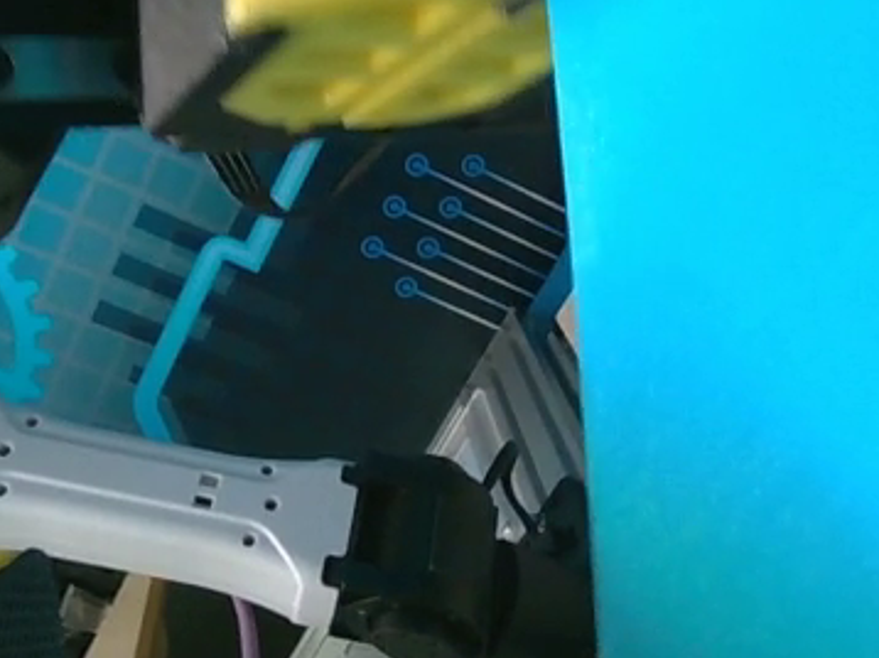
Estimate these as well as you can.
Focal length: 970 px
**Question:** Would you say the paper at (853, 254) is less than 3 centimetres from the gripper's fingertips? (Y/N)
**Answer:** N

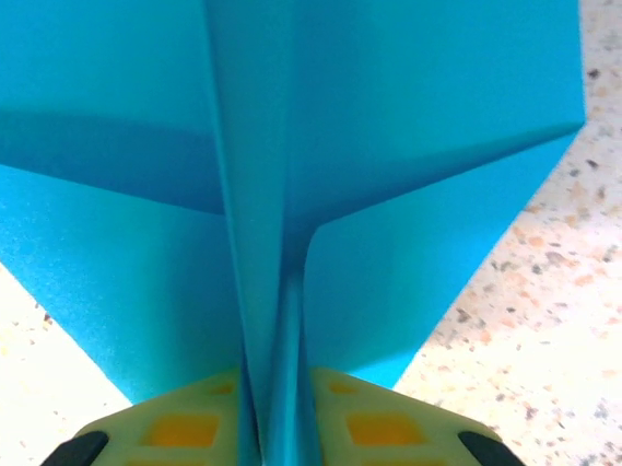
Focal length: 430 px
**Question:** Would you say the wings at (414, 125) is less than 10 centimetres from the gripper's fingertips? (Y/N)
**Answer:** Y

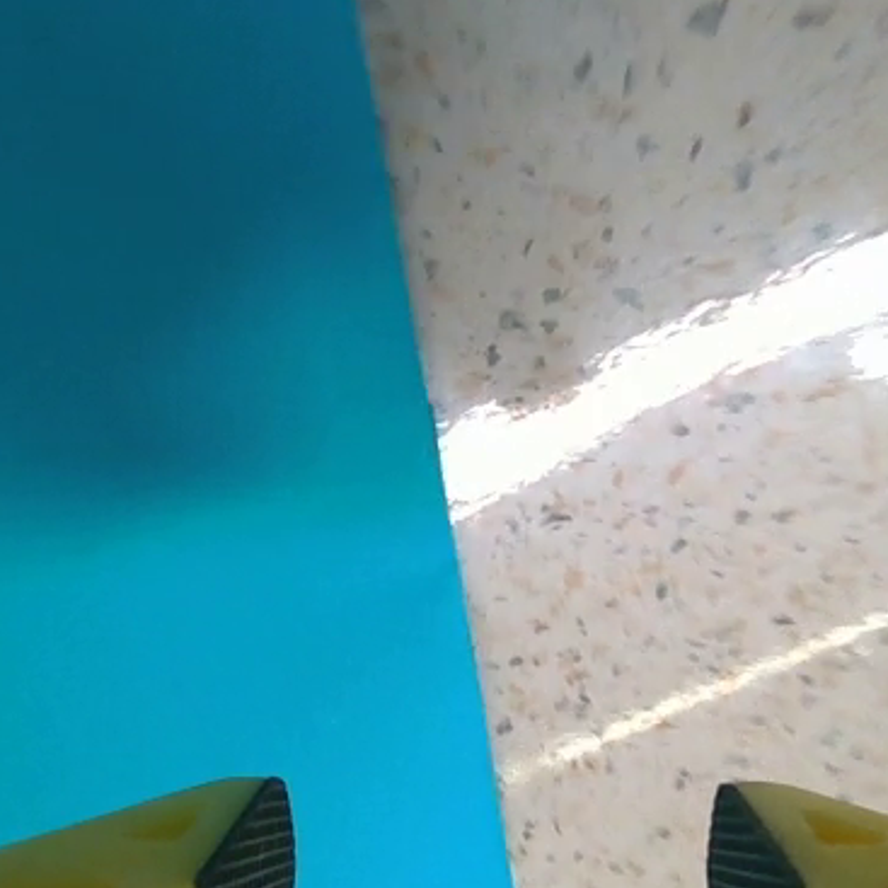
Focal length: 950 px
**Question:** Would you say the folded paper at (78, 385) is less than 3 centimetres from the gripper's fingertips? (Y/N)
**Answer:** N

